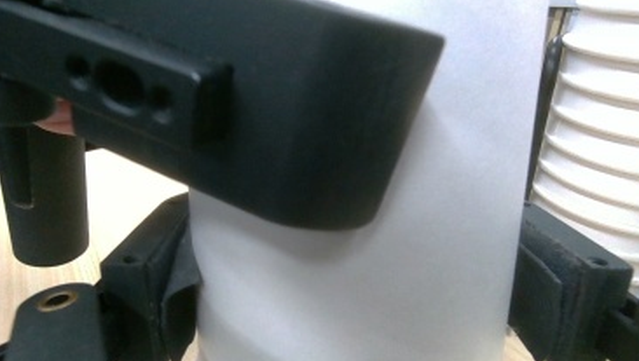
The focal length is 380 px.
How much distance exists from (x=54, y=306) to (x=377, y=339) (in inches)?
2.04

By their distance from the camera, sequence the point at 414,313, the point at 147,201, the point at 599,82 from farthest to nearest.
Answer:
1. the point at 147,201
2. the point at 599,82
3. the point at 414,313

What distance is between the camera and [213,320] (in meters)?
0.069

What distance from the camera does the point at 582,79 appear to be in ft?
0.564

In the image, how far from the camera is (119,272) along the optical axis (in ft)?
0.203

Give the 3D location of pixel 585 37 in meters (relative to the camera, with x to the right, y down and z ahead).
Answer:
(0.117, -0.063, 0.171)

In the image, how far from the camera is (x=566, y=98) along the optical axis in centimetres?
18.1

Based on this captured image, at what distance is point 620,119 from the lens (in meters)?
0.161

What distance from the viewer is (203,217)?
6.6cm

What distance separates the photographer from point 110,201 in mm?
310

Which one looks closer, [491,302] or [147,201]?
[491,302]

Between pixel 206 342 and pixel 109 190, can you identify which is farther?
pixel 109 190

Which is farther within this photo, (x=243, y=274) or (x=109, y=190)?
(x=109, y=190)

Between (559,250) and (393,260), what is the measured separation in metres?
0.037

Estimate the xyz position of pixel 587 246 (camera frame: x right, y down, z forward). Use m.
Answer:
(0.050, 0.012, 0.072)

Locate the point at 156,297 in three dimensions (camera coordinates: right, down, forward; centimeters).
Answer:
(-2.8, 2.0, 6.4)

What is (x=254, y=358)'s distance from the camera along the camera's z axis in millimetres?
64

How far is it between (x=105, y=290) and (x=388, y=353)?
0.048 metres

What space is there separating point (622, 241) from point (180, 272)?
0.195 m

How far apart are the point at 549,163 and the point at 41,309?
0.696 ft

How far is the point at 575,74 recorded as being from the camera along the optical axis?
0.176 metres

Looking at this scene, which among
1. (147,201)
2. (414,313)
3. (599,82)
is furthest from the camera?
(147,201)

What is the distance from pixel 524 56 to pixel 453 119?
0.050 ft
